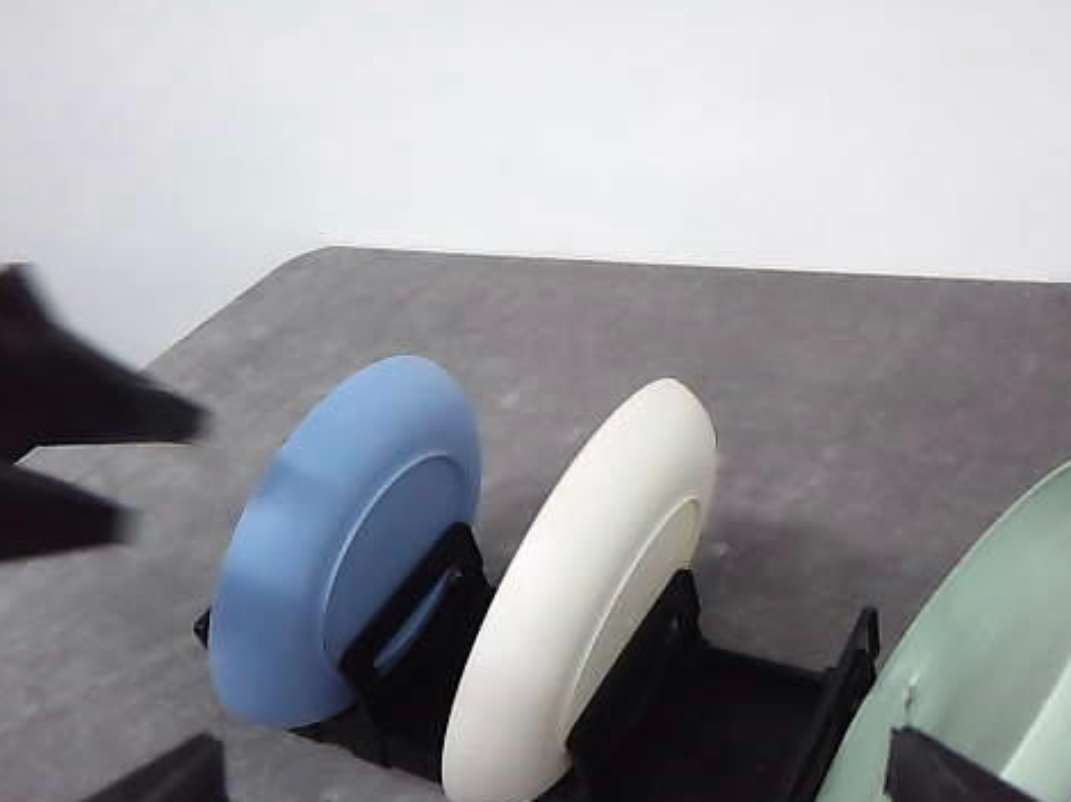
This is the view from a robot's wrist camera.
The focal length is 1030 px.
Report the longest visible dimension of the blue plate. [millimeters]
184
